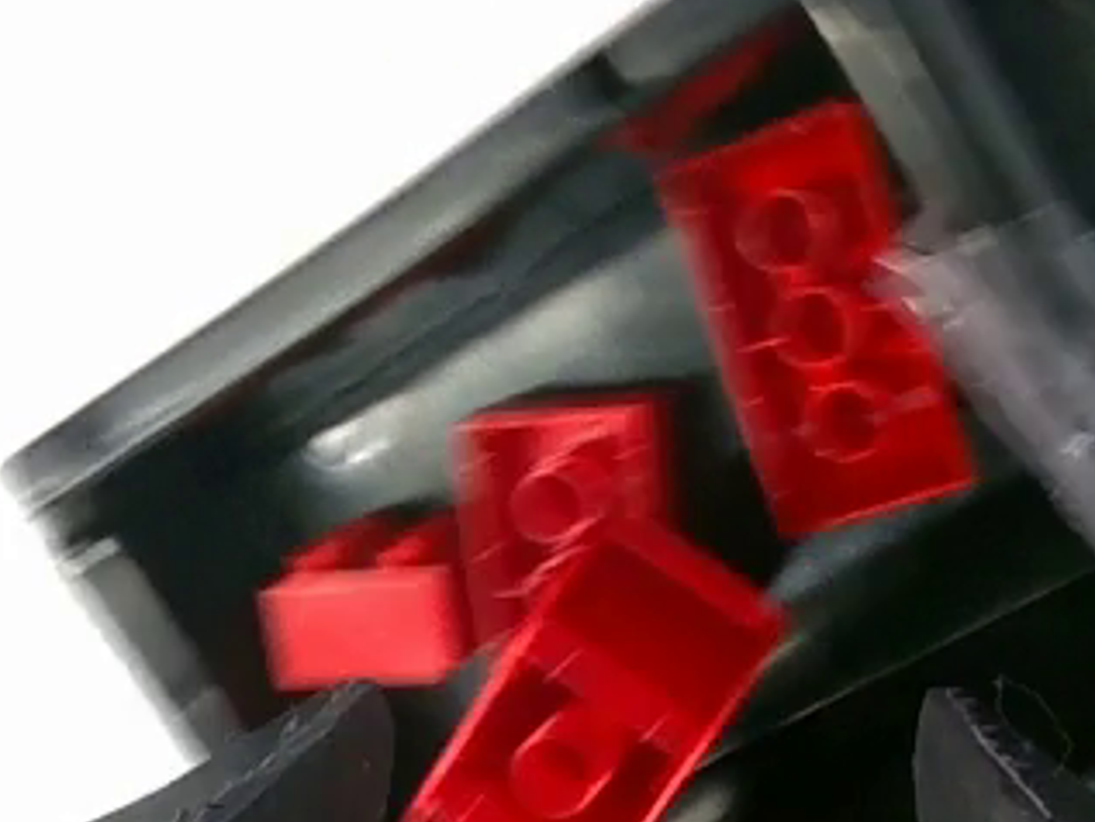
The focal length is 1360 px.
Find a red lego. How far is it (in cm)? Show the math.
Pixel: (785, 215)
Edges: (758, 136), (886, 508)
Apparent size = √((886 - 758)² + (508 - 136)²) = 393 px
Physical size ≈ 6.6 cm
Distance from the camera = focal length × physical size / apparent size = 1360 × 6.6 / 393 = 22.8 cm
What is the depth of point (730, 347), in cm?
22.8
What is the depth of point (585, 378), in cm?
25.4
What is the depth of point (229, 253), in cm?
26.5
